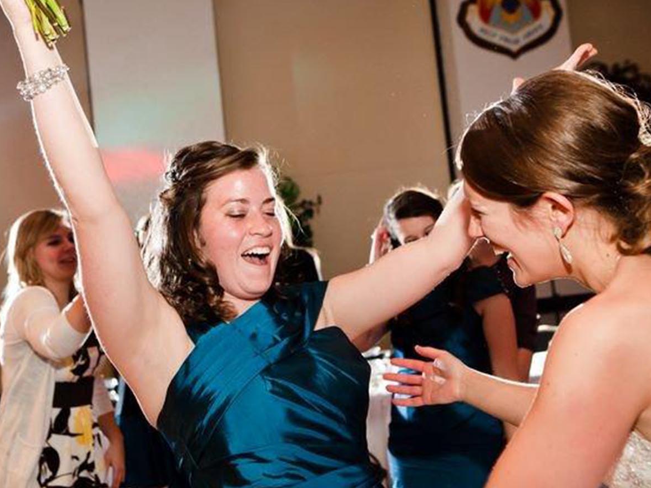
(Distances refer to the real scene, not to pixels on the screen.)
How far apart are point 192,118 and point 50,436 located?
4.41 meters

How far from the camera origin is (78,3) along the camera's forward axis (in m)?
7.06

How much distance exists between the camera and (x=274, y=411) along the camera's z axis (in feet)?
5.24

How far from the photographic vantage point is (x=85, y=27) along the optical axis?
6.92m

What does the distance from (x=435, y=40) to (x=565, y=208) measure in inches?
253

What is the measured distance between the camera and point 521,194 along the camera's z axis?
1328mm

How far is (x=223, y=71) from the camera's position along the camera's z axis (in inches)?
290

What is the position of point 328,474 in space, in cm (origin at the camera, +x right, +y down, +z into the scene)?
(1, 40, 160)

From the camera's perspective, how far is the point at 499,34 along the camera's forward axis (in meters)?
7.34

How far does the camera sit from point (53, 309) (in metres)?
2.91

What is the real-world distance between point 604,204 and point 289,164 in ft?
20.2

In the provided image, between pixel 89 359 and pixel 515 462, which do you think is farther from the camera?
pixel 89 359

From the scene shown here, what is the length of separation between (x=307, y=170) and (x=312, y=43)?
1045 millimetres

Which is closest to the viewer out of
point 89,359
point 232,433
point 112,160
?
point 232,433

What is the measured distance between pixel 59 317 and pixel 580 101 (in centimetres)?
187

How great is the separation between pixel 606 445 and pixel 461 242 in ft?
2.26

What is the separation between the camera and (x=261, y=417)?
159cm

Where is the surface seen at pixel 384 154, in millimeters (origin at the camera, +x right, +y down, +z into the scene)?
(473, -719, 7499)

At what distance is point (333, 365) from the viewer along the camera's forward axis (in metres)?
1.68

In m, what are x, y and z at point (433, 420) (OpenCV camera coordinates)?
(0.32, 0.52, 2.77)

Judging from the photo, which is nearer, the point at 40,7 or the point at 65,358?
the point at 40,7

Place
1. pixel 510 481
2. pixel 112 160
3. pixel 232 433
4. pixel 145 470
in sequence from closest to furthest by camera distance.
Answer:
pixel 510 481 < pixel 232 433 < pixel 145 470 < pixel 112 160
